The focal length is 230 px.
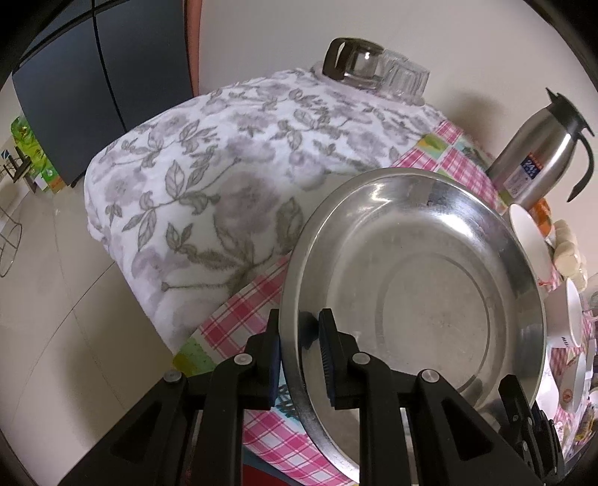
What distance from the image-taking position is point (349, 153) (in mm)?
267

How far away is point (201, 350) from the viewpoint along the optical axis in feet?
0.484

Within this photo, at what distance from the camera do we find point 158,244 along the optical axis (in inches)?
7.29

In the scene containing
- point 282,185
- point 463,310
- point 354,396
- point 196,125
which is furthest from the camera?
point 196,125

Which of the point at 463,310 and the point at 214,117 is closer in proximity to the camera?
the point at 463,310

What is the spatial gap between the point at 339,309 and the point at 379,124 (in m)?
0.330

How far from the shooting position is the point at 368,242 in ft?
0.519

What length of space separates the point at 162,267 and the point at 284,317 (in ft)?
0.445

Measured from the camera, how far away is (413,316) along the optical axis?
0.463ft

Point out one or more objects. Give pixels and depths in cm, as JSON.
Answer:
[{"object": "grey floral cloth", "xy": [209, 194], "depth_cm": 21.5}]

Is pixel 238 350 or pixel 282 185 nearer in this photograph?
pixel 238 350

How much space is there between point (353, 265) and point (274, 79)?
0.434m

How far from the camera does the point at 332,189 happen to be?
0.769 feet

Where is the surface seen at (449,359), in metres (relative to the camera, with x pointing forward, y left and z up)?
(0.130, -0.111, -0.076)

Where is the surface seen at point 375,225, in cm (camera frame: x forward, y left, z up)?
(16.3, -5.8, 2.4)

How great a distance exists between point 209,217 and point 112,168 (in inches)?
7.77

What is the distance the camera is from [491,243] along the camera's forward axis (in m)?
0.159

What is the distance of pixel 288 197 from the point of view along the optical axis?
0.222 meters
